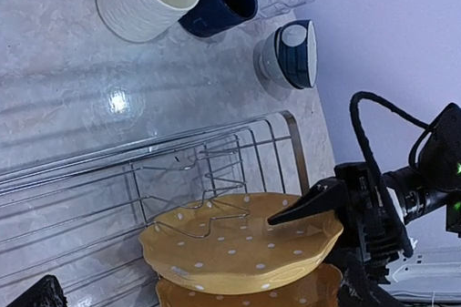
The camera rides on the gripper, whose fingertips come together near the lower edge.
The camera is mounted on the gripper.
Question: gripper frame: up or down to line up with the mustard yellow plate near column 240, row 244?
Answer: Down

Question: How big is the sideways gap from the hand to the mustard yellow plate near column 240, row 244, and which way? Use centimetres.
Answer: 3.9 centimetres to the right

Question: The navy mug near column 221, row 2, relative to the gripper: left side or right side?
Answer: Right

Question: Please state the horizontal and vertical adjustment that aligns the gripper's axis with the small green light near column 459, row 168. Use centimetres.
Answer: 23.5 centimetres to the right; 3.6 centimetres down

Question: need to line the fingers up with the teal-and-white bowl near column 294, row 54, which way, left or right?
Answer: Right

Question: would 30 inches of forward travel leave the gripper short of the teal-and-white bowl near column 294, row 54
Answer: No

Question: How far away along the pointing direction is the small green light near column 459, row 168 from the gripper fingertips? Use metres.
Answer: Approximately 0.120 metres

